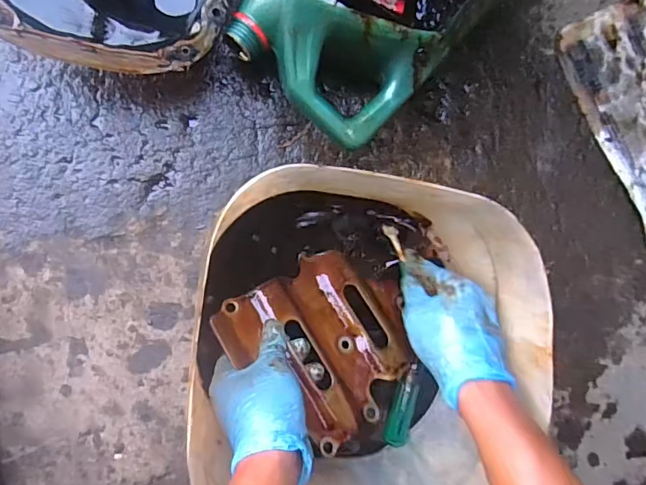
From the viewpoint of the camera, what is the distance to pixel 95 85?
474 millimetres

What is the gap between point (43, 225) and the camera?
1.544 ft

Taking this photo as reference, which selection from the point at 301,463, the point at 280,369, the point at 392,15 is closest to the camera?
the point at 301,463

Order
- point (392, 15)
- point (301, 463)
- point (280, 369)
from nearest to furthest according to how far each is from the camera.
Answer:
point (301, 463)
point (280, 369)
point (392, 15)

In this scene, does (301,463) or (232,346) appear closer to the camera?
(301,463)

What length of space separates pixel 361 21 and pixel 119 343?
39.1 cm

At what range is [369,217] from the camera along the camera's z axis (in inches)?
20.60

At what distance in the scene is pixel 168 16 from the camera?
466 millimetres

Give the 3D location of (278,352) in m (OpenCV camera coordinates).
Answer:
(-0.043, 0.097, 0.445)

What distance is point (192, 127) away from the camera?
50.0cm

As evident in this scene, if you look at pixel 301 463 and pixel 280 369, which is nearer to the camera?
pixel 301 463

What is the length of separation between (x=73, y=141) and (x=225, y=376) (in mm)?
283

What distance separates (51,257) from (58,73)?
18.8cm

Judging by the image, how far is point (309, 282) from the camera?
0.50m

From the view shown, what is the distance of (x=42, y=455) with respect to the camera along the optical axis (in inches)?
19.01

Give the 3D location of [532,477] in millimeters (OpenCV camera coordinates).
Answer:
(145, 163, 372)

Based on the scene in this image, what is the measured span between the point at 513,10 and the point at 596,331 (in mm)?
398

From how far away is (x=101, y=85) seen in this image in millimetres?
476

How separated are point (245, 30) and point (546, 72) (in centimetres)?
37.7

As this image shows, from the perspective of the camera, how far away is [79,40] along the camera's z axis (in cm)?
38.0

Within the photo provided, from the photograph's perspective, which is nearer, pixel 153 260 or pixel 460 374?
pixel 460 374

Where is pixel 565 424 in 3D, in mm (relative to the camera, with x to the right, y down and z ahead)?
(280, 210, 618)

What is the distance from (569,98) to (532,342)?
0.33 metres
